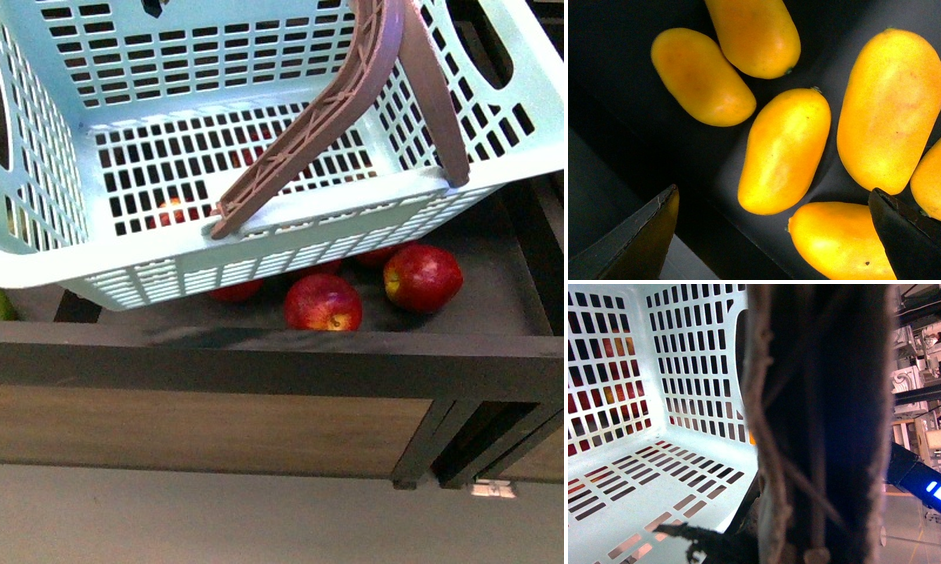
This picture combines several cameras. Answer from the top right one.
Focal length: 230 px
What would you say the width of the mango at pixel (785, 150) is? In mm, please. Number only. -> 61
Estimate how far from the lens the mango at pixel (785, 150) is. In mm, please. Number only. -> 178
What's the biggest dimension of the mango at pixel (785, 150)? In mm, please. Number only. -> 111
